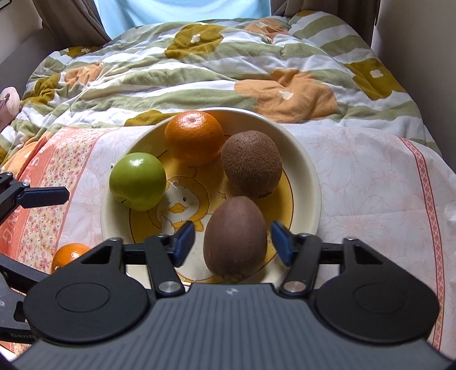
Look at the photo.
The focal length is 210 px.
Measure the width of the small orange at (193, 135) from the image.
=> 5.6 cm, roughly.
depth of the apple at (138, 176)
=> 17.1 cm.
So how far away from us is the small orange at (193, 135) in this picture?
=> About 19.2 cm.
